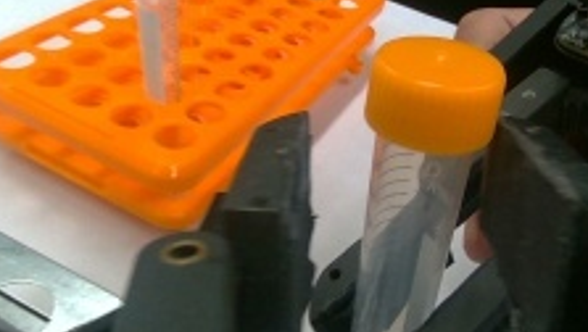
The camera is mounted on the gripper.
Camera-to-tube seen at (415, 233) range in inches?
3.9 inches

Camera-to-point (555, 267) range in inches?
2.8 inches

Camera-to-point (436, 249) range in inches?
4.0 inches

